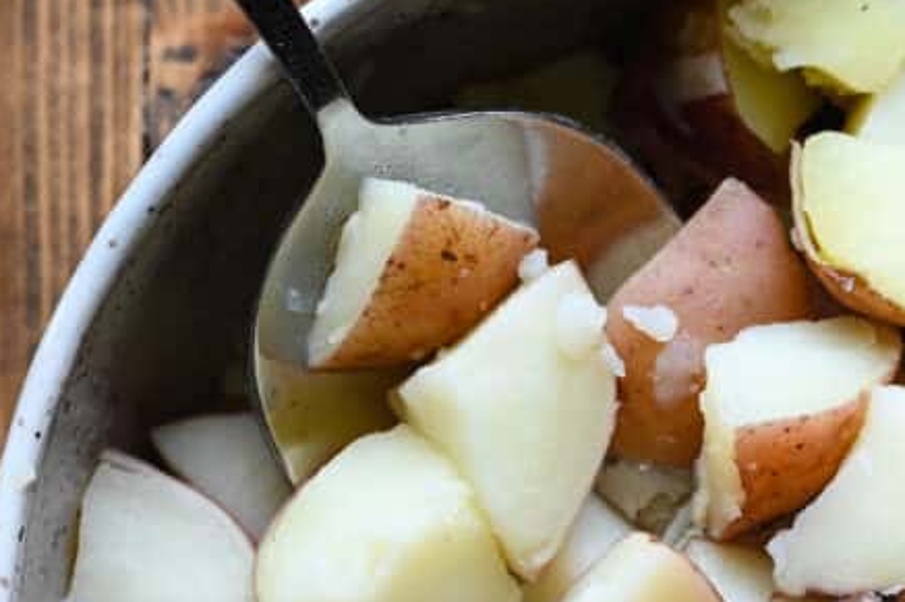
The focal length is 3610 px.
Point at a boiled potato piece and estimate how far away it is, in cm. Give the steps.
Pixel: (524, 412)
Opposite edges: (512, 567), (543, 274)
Span in the image = √((543 − 512)² + (567 − 274)²) = 295 px
Physical span ≈ 4.4 cm
Distance from the camera = focal length × physical span ÷ span in the image = 3610 × 4.4 ÷ 295 = 53.8 cm
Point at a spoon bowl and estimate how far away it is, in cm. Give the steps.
Pixel: (440, 164)
Opposite edges: (253, 363), (603, 141)
Span in the image = √((603 − 253)² + (363 − 141)²) = 414 px
Physical span ≈ 6.2 cm
Distance from the camera = focal length × physical span ÷ span in the image = 3610 × 6.2 ÷ 414 = 54.1 cm
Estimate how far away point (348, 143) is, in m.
0.525
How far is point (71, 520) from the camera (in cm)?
52.8
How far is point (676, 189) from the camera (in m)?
0.563
